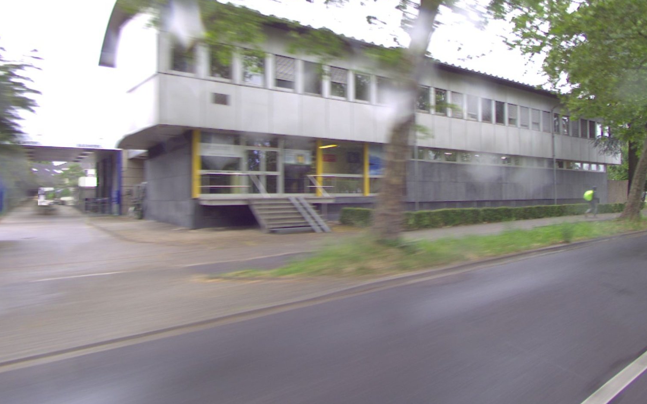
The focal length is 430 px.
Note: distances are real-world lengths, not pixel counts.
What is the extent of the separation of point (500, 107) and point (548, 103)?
5.29 meters

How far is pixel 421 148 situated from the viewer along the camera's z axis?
25.3 meters

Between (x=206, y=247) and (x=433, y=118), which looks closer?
(x=206, y=247)

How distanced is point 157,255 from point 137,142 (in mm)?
13203

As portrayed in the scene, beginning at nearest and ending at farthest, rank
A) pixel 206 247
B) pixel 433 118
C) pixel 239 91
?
pixel 206 247 < pixel 239 91 < pixel 433 118

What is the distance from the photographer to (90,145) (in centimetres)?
2873

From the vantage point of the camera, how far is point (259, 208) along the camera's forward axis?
54.8 ft

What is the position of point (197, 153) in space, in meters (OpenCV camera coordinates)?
(-5.10, -1.89, 17.48)

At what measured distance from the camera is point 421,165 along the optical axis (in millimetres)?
24529

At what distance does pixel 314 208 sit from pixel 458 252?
9865mm

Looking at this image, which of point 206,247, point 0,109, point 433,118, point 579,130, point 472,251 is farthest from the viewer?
point 579,130

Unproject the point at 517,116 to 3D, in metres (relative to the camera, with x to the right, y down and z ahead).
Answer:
(13.56, -5.74, 29.30)

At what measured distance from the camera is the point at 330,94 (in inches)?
804

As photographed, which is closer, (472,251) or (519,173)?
(472,251)

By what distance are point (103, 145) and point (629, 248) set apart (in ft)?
97.1

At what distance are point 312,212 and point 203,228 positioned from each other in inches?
174

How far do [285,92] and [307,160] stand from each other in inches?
131

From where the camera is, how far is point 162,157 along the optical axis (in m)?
21.2

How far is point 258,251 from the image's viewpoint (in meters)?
10.9

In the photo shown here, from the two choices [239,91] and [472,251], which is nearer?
[472,251]

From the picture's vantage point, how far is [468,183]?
27.0 metres

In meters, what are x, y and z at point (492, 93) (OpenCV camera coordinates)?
(11.09, -6.85, 27.55)

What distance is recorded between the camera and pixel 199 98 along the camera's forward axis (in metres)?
16.9
